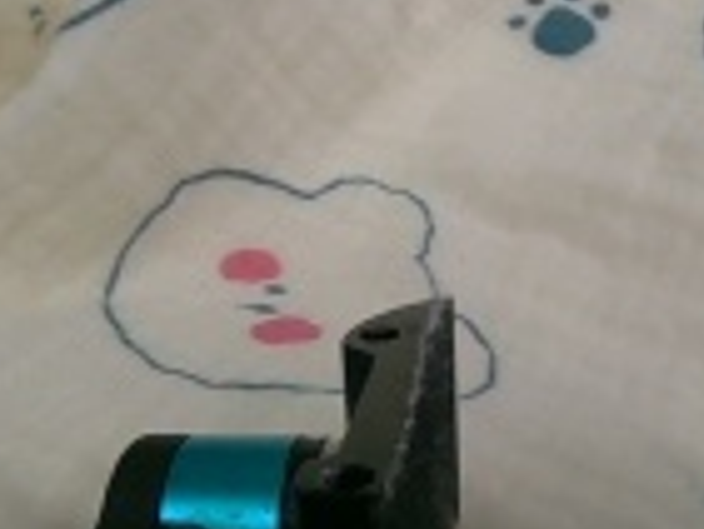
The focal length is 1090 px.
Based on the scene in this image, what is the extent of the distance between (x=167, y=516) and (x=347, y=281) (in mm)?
90

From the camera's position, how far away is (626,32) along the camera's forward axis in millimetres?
180

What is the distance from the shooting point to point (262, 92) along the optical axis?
7.14 inches

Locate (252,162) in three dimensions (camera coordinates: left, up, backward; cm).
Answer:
(1.5, 1.6, -17.9)

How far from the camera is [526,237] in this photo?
16.3cm

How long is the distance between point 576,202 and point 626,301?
0.062ft

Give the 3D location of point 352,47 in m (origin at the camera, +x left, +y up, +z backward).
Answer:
(-0.001, 0.036, -0.186)

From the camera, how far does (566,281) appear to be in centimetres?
15.8

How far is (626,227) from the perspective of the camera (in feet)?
0.521

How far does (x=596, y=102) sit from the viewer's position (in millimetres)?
173

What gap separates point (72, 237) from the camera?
17.3 centimetres

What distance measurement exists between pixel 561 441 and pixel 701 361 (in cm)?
2.4

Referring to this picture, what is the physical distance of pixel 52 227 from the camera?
0.173 m

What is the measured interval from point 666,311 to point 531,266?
0.070ft

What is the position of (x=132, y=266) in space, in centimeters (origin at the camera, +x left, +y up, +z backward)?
(3.2, -0.1, -17.2)

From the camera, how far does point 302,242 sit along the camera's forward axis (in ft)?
0.562
